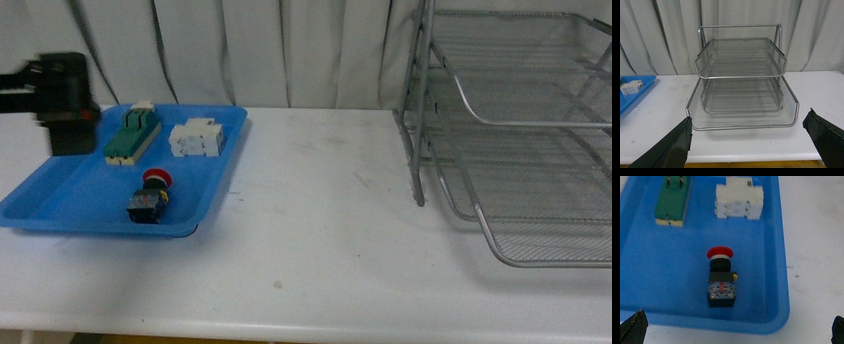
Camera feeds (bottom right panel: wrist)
Exercise: find the lateral displacement from the fingertips to the white blocky component at (739, 198). Answer in cm.
3.1 right
Sideways move to line up with the green-and-cream block at (672, 190), please. Answer in cm.
8.2 left
Which way to the blue tray at (640, 268) from the tool tip, left or right?
left
How far in front of the tool tip does the white blocky component at (739, 198) sit along the tool axis, ignoring sideways offset? Answer in cm. Digits only.
30.3
How far forward along the gripper's pointing direction does the green-and-cream block at (672, 190) sit relative to the gripper's fingertips? Answer in cm. Digits only.
32.3
gripper pushed 8 centimetres where it points... still short of the button at (721, 276)? (Y/N)
Y
